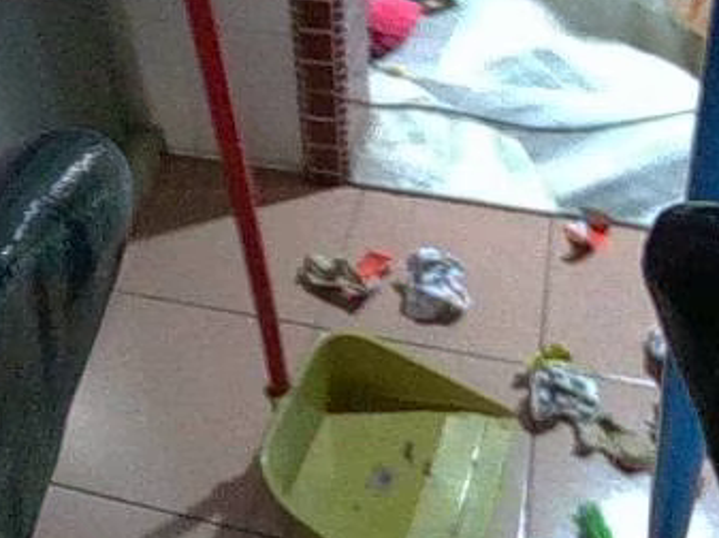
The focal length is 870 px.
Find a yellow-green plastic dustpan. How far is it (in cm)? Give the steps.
Pixel: (397, 472)
Endpoints: (274, 414), (488, 530)
Size in pixels = sqrt((488 - 274)**2 + (530 - 414)**2) = 243 px
True size ~ 26.5 cm
Distance = focal length * true size / size in pixels = 870 * 26.5 / 243 = 94.9 cm
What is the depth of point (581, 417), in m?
1.033
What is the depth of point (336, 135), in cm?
132.6
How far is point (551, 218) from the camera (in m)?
1.302
